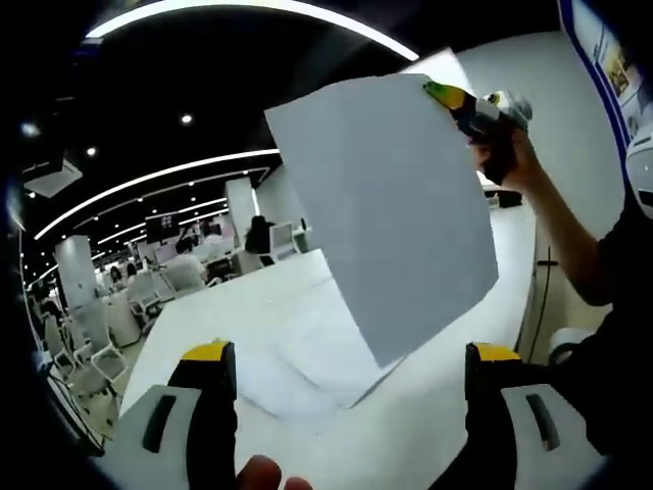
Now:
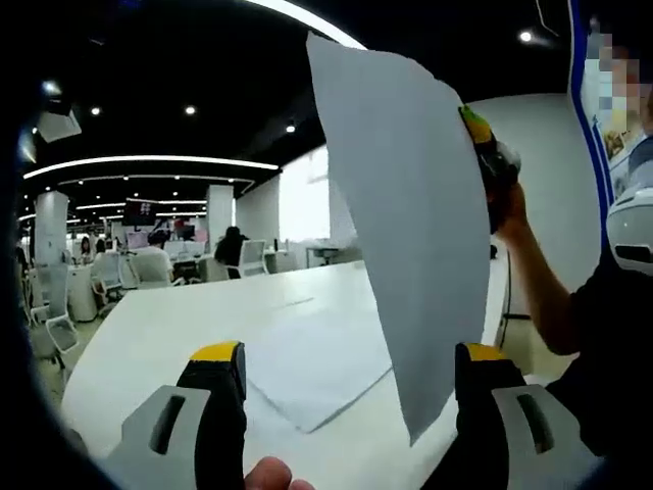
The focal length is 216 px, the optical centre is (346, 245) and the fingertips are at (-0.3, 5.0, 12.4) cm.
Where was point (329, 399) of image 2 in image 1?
[362, 373]
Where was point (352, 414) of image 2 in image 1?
[390, 385]
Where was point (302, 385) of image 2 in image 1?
[339, 361]
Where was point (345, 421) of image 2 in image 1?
[385, 391]
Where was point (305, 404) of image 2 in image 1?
[343, 380]
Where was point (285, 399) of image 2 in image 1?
[324, 377]
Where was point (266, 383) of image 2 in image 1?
[302, 365]
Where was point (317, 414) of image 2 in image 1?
[355, 391]
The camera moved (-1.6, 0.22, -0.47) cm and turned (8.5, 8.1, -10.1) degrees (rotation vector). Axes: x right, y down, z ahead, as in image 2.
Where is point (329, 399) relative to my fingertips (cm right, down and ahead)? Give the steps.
Same point in image 1: (362, 373)
Lens distortion: too large to triangulate
Estimated depth ≈ 22.4 cm
Right of the camera ≈ -2.3 cm
Down from the camera ≈ 19.7 cm
Offset = (right, down, depth) - fingertips = (-2.3, 19.7, 22.4) - (-0.3, 5.0, 12.4) = (-2.0, 14.7, 10.0) cm
Between the fingers? no
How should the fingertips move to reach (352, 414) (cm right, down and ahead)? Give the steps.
Same point in image 1: (390, 385)
Lens distortion: too large to triangulate
Estimated depth ≈ 19.7 cm
Right of the camera ≈ 0.7 cm
Down from the camera ≈ 20.0 cm
Offset = (right, down, depth) - fingertips = (0.7, 20.0, 19.7) - (-0.3, 5.0, 12.4) = (1.0, 15.0, 7.3) cm
Between the fingers? no
